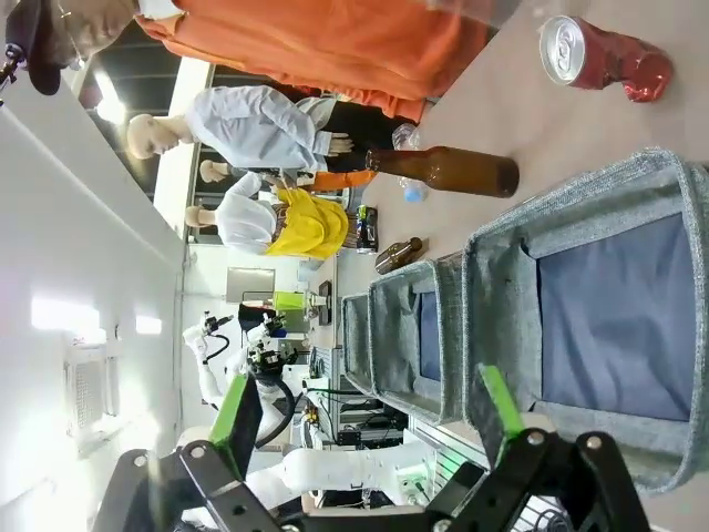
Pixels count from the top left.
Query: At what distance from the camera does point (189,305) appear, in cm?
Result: 521.5 centimetres
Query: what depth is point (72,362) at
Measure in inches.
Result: 87.4 inches
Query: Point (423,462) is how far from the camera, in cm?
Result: 94.6 centimetres
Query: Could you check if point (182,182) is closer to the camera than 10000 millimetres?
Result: yes
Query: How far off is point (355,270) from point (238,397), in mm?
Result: 2381 millimetres
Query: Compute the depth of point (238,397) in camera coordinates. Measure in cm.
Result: 12.5 centimetres
